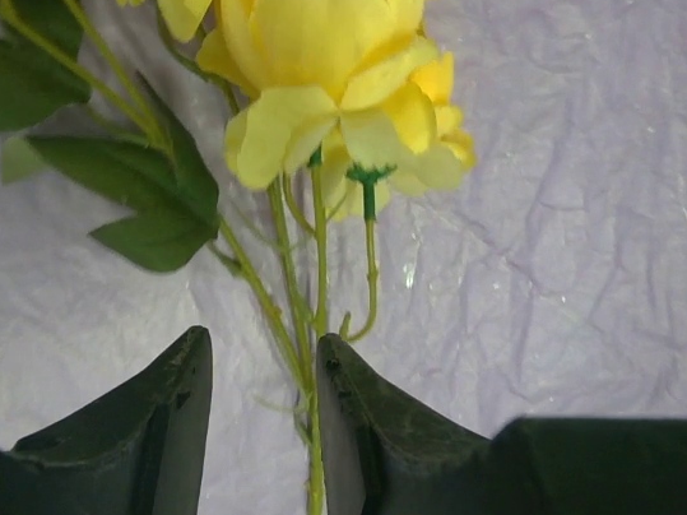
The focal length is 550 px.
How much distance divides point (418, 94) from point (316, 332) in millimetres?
107

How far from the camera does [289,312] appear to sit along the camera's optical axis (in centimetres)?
21.6

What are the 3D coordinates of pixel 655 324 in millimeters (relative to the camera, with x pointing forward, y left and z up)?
(274, -143, -31)

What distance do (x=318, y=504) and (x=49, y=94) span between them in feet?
0.72

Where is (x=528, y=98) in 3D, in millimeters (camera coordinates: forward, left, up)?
(213, -66, 58)

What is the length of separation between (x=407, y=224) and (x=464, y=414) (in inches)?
4.29

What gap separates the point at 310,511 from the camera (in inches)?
10.61

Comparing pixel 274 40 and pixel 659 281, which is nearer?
pixel 274 40

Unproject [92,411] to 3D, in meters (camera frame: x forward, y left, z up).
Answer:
(0.083, 0.040, -0.025)

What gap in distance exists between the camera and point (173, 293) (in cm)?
19.4

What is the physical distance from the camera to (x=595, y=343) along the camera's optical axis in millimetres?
272

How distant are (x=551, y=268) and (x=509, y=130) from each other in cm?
6.6

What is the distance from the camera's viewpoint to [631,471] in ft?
0.11

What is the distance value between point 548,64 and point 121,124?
0.15 metres

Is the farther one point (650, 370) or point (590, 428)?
point (650, 370)

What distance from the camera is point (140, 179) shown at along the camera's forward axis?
0.16m

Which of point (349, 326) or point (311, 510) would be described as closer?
point (349, 326)

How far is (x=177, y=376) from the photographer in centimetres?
10.0

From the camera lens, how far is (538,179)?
0.23 metres

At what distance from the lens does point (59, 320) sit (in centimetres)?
17.9

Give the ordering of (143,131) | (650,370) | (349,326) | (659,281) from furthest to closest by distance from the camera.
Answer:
(650,370)
(659,281)
(349,326)
(143,131)

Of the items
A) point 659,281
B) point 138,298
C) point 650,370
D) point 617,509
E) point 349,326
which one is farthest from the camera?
point 650,370

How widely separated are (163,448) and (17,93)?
109 mm
